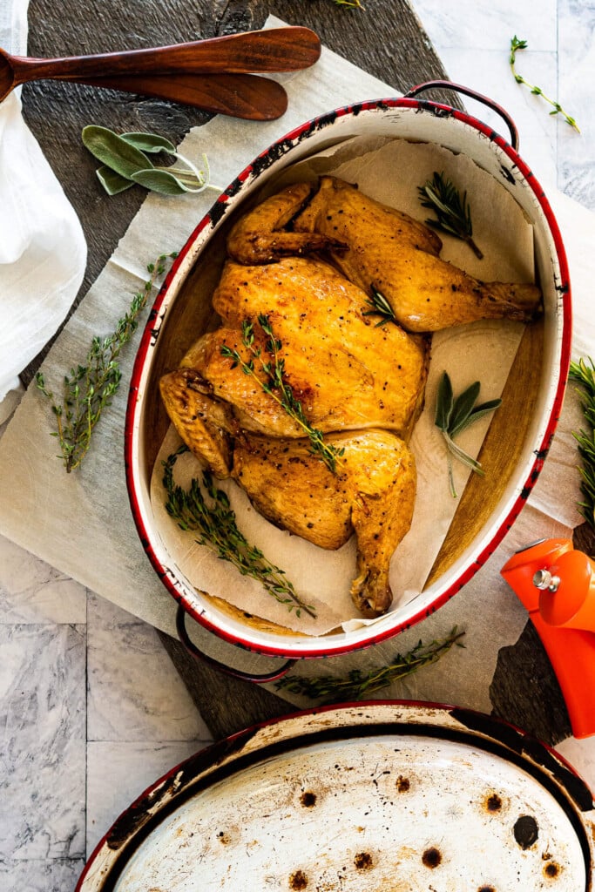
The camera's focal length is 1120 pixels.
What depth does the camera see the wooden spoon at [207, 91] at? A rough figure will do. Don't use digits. seven hundred ninety-three millimetres
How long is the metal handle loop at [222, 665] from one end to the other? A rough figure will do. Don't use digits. seventy-eight millimetres
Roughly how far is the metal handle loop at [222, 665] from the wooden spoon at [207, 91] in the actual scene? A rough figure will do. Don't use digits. four hundred four millimetres
